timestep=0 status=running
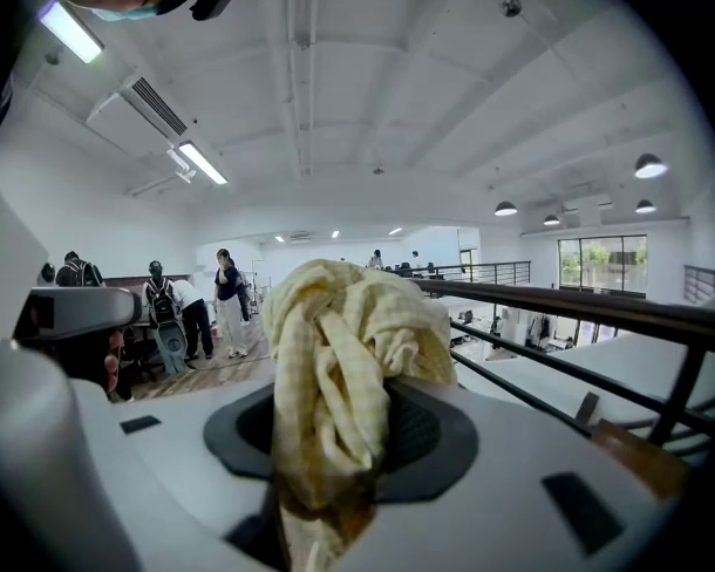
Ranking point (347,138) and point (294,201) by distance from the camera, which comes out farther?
point (294,201)
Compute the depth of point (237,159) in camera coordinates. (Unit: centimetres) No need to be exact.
234
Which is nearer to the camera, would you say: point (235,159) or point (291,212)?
point (235,159)
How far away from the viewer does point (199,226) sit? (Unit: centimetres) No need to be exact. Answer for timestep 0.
305
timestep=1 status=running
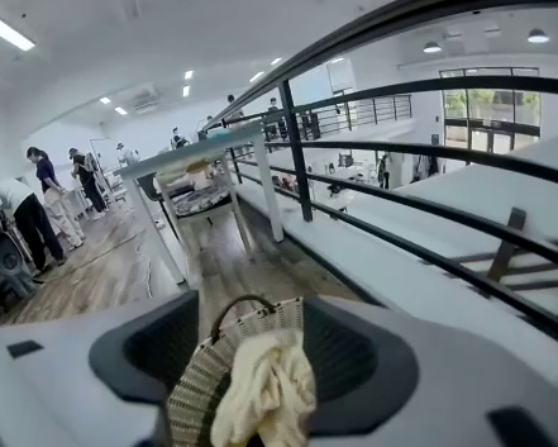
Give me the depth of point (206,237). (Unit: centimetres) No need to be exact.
152
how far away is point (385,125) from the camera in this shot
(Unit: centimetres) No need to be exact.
512
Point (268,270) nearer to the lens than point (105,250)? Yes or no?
Yes.
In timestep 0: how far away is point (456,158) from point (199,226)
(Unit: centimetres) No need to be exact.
591
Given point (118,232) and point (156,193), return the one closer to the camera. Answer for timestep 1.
point (156,193)
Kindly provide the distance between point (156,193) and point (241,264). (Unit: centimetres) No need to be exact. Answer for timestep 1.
99
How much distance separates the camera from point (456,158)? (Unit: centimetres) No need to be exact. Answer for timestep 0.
316
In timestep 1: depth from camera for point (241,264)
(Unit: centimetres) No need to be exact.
117
